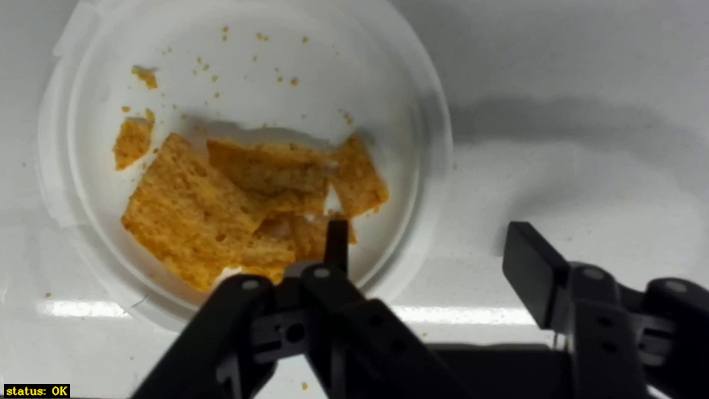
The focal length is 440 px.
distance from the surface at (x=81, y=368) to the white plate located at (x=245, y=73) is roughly 15.7 cm
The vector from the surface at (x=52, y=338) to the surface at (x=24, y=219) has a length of 5.7 cm.
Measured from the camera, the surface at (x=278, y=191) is 16.7 cm away.
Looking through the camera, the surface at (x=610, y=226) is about 17.1 cm away.
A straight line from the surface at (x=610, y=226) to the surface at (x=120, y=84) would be 19.3 cm long.
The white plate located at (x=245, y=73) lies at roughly 16.2 cm from the camera.
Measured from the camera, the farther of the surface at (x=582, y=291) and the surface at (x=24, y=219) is the surface at (x=24, y=219).
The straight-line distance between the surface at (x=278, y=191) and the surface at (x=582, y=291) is 10.5 cm.
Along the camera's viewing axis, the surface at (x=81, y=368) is 20.3 cm out.
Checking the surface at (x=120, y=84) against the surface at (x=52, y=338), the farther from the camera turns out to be the surface at (x=52, y=338).
